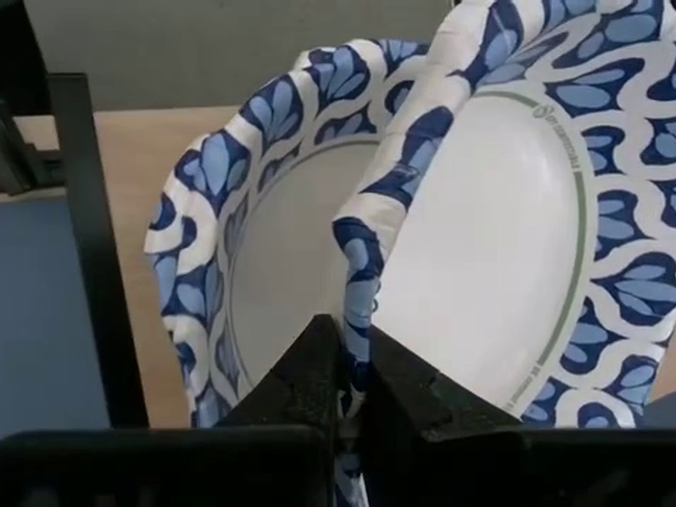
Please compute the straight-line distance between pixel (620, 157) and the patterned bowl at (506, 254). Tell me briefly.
Straight line: 5.0 centimeters.
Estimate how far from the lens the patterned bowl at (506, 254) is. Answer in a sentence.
Its depth is about 16.8 centimeters.
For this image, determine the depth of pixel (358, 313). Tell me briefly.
Estimated at 8.1 centimeters.
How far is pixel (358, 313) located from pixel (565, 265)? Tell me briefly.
Around 12.7 centimeters.
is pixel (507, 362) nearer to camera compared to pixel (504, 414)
no
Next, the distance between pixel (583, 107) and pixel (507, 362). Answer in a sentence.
I get 9.2 centimeters.
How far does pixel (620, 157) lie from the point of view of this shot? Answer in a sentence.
I'd estimate 16.5 centimeters.
